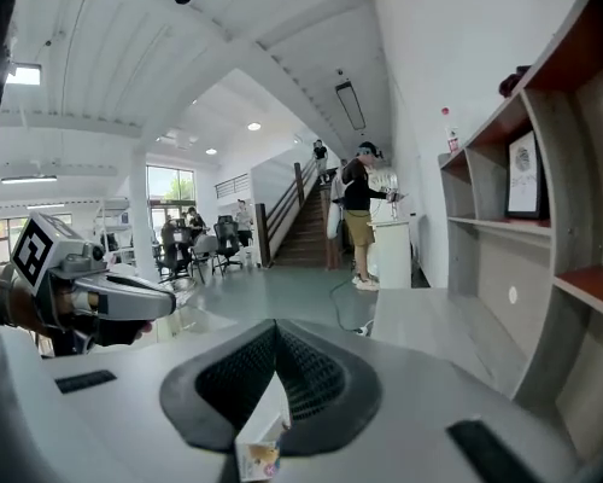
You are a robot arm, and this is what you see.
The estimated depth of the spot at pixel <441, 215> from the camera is 1.2 metres.
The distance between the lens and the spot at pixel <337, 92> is 1.7 metres.
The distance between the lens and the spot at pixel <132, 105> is 1.4 metres.
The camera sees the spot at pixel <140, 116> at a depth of 1.6 metres.
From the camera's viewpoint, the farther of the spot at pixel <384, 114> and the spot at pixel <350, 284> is the spot at pixel <384, 114>.
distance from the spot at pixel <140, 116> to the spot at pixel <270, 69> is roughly 1.9 metres
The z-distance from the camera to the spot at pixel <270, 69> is 1.5 metres.
